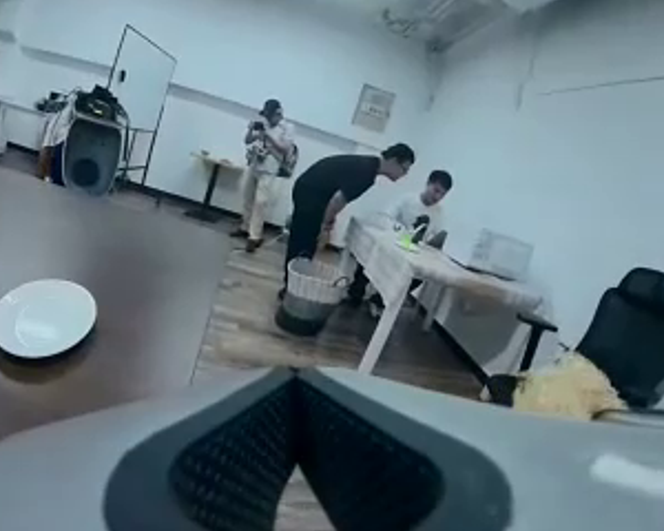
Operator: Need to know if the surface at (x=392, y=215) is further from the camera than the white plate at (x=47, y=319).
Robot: yes
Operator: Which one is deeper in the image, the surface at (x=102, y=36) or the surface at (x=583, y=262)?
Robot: The surface at (x=102, y=36) is further away.
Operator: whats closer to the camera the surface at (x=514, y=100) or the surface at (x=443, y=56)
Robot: The surface at (x=514, y=100) is closer to the camera.
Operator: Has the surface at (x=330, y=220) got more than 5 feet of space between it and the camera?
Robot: yes
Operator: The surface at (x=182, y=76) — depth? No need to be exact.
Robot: 11 feet.
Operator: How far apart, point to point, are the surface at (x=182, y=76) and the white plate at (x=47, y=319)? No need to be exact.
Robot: 13 feet
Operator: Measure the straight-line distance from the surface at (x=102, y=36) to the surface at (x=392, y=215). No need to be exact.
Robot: Around 13 feet.
